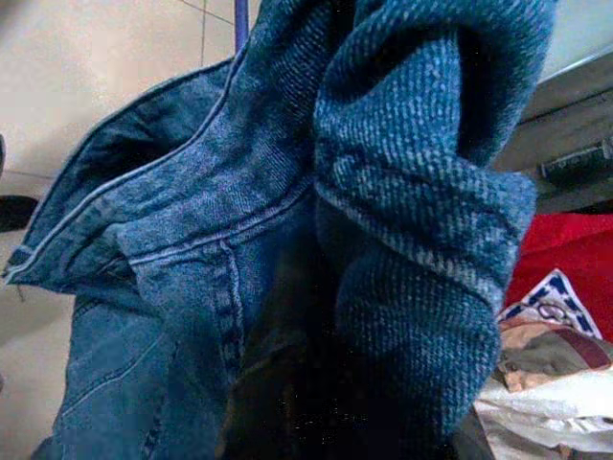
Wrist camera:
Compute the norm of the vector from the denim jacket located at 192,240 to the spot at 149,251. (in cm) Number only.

1.4

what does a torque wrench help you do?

it lets you tighten a bolt or nut to a specific torque.

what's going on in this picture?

a close-up of a bunched-up blue denim garment hangs in front of the camera, with a tiled floor on the left and red and white fabric on the right.

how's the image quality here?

grainy, with a very dark patch at the bottom middle.

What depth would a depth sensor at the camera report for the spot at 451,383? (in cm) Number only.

5.4

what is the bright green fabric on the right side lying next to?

it's red, not green, and it's by some white fabric.

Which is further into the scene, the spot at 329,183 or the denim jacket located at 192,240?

denim jacket located at 192,240

